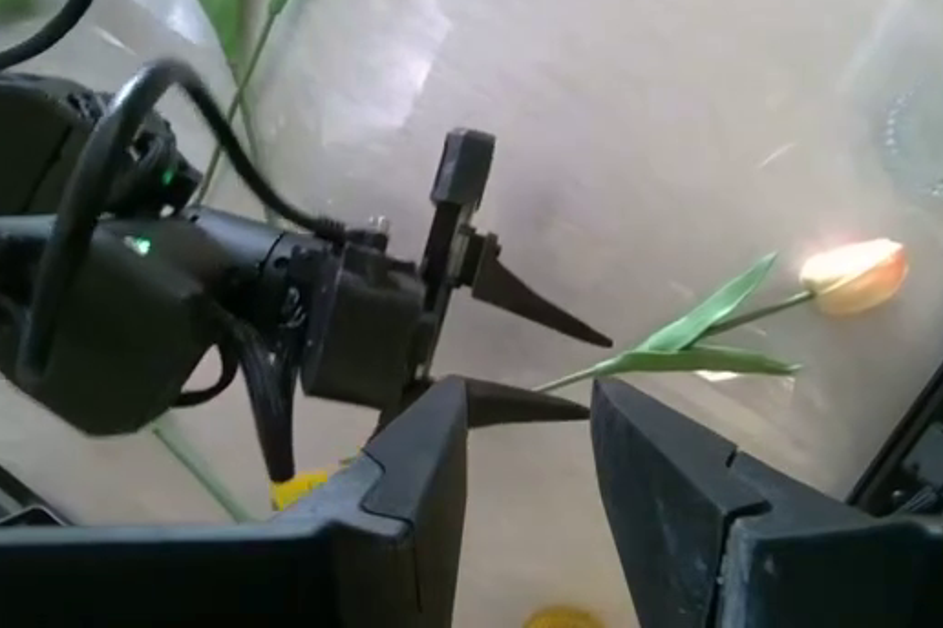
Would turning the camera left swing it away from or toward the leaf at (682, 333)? away from
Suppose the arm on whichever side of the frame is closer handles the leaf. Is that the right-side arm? yes
